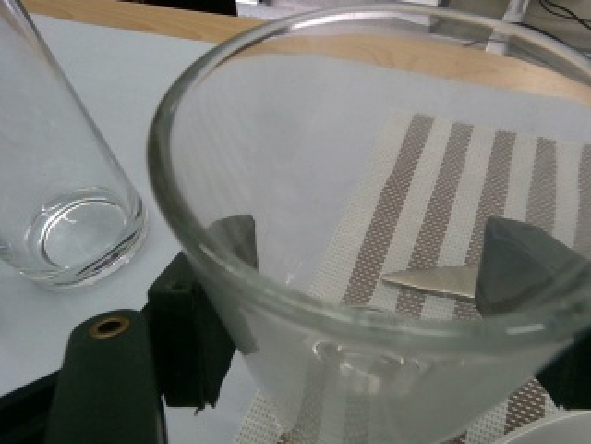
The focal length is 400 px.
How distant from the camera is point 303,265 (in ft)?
0.562

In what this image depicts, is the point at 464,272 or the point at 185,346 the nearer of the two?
the point at 185,346

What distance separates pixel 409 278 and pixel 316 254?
0.040 m

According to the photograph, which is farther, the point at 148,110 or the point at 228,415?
the point at 148,110

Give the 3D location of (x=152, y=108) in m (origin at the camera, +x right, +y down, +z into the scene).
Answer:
(-0.087, -0.070, 0.256)

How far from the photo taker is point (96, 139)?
0.526 feet

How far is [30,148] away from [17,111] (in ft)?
0.040

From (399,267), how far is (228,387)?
0.081 m

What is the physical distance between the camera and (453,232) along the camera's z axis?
164mm

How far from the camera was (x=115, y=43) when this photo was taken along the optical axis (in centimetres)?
31.3

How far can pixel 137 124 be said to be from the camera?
0.809ft

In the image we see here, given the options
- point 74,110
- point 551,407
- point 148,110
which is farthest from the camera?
point 148,110

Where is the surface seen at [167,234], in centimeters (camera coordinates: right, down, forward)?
(-5.9, 0.6, 19.2)

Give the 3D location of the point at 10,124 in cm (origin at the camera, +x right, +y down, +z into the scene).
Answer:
(-8.3, -2.9, 12.6)

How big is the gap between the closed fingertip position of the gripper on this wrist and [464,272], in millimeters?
68

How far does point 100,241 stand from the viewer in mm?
173

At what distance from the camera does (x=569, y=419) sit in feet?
0.346

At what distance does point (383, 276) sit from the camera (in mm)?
163

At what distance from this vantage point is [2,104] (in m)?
0.121

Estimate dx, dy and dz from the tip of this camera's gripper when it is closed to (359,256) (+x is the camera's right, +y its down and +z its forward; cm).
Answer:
(0.8, 0.8, 6.0)

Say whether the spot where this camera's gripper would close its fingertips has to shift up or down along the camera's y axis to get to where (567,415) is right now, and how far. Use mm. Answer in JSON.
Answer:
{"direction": "down", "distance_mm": 49}

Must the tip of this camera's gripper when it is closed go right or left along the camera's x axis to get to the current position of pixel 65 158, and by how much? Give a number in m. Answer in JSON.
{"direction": "left", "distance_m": 0.099}

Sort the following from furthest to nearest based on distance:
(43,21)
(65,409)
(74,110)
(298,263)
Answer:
(43,21) → (298,263) → (74,110) → (65,409)

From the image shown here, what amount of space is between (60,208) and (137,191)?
6.1cm

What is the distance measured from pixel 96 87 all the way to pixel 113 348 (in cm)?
26.2
